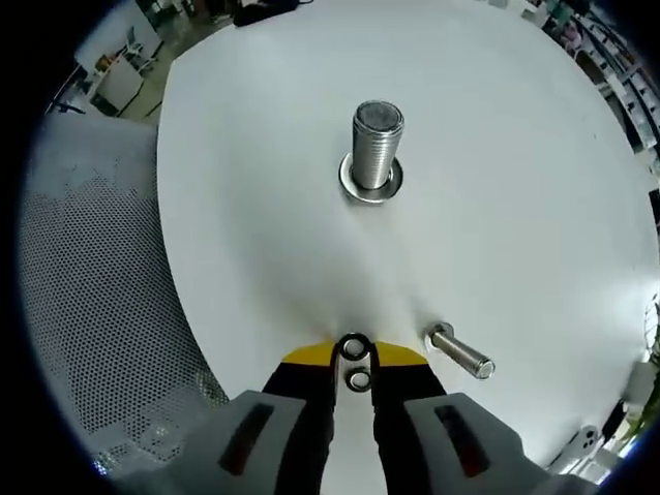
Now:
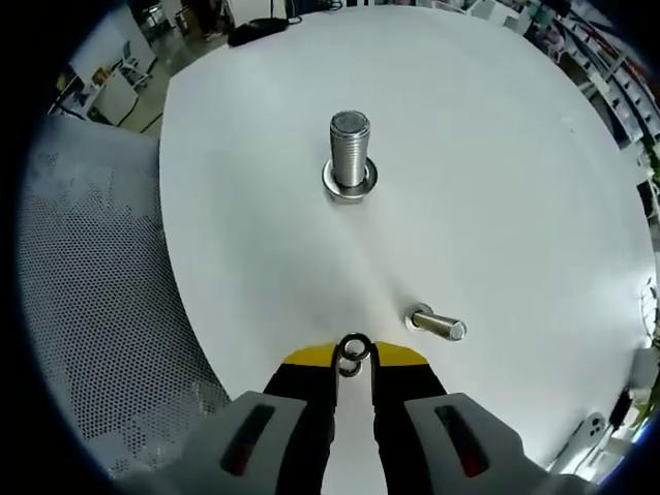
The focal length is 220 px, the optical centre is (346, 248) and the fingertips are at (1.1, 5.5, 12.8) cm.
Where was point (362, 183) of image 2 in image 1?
[384, 185]
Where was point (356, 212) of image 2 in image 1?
[375, 216]
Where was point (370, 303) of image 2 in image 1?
[385, 313]
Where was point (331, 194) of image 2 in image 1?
[348, 195]
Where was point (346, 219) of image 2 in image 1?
[363, 223]
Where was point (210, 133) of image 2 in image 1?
[213, 122]
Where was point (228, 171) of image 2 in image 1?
[231, 164]
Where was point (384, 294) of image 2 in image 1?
[403, 308]
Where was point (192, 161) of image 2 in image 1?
[193, 152]
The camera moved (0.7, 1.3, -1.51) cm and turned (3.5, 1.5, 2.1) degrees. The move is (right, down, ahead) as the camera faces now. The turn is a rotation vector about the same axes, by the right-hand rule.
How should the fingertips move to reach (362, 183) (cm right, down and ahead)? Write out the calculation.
Same point in image 1: (384, 185)
Lens distortion: small
With the camera's turn undone = (384, 185) rotated by (-3.5, -1.5, -2.1) degrees = (376, 198)
Parallax in y = 198 - 183 = 15 px
Pixels from centre = 198 - 248 = -50 px
Depth = (focal length × move down - pixels from centre × move ahead) / parallax = (220 × 1.3 - (-50) × (-1.51)) / 15 = (286 - 75.5) / 15 = 210.5 / 15 = 14.0 cm
Right of the camera ≈ 1.1 cm
Down from the camera ≈ -4.3 cm
From the fingertips = (right, down, depth) - fingertips = (1.1, -4.3, 14.0) - (1.1, 5.5, 12.8) = (0.0, -9.8, 1.2) cm
Would closing now pinch that exact spot? no
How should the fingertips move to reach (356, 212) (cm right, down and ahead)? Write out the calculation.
Same point in image 1: (375, 216)
Lens distortion: small
With the camera's turn undone = (375, 216) rotated by (-3.5, -1.5, -2.1) degrees = (368, 229)
Parallax in y = 229 - 212 = 17 px
Pixels from centre = 229 - 248 = -19 px
Depth = (focal length × move down - pixels from centre × move ahead) / parallax = (220 × 1.3 - (-19) × (-1.51)) / 17 = (286 - 28.69) / 17 = 257.31 / 17 = 15.1 cm
Right of the camera = (x - centre x) × depth / focal length = (356 - 346) × 15.1 / 220 = 0.7 cm
Down from the camera = (y - centre y) × depth / focal length = (212 - 248) × 15.1 / 220 = -2.5 cm
From the fingertips = (right, down, depth) - fingertips = (0.7, -2.5, 15.1) - (1.1, 5.5, 12.8) = (-0.4, -8.0, 2.3) cm
Would closing now pinch that exact spot? no
